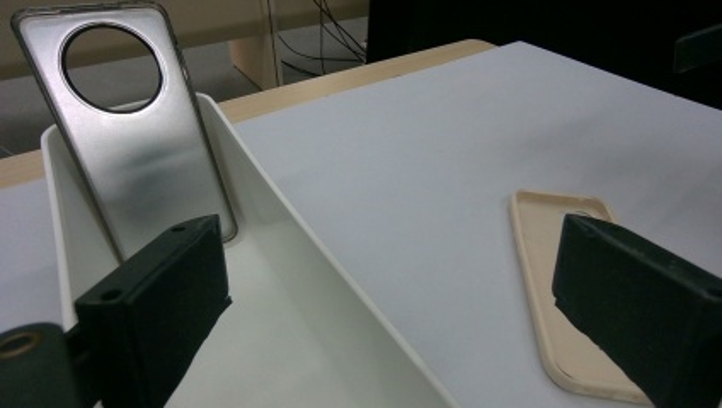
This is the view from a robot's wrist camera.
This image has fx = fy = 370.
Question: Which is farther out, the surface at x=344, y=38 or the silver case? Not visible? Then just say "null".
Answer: The surface at x=344, y=38 is farther.

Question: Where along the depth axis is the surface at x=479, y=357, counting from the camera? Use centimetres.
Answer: It's roughly 22.0 cm from the lens.

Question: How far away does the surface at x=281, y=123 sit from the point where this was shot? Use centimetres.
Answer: 41.3 cm from the camera.

